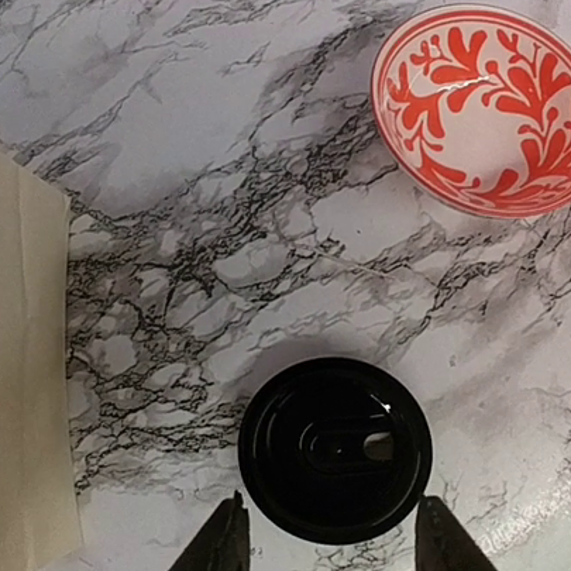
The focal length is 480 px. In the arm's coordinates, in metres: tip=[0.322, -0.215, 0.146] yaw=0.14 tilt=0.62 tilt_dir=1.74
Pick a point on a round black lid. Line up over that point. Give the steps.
Round black lid: pixel (336, 439)
Going straight down, the gripper lands at: (339, 434)
Error right in the image ≈ -0.001 m
Error up in the image ≈ -0.003 m
Image right, in the arm's axes = (cos(yaw), sin(yaw)) = (cos(0.14), sin(0.14)) = (0.990, 0.140)
Image up, in the arm's axes = (-sin(yaw), cos(yaw)) = (-0.140, 0.990)
Move = error right · image right + error up · image up = -0.001 · (0.990, 0.140) + (-0.003) · (-0.140, 0.990) = (-0.001, -0.003) m
New position = tip + move = (0.322, -0.215) + (-0.001, -0.003) = (0.321, -0.218) m
Length of the move = √((-0.001)² + (-0.003)²) = 0.003 m
Lined up before the move (within 0.02 m)? 0.003 < 0.02, so yes
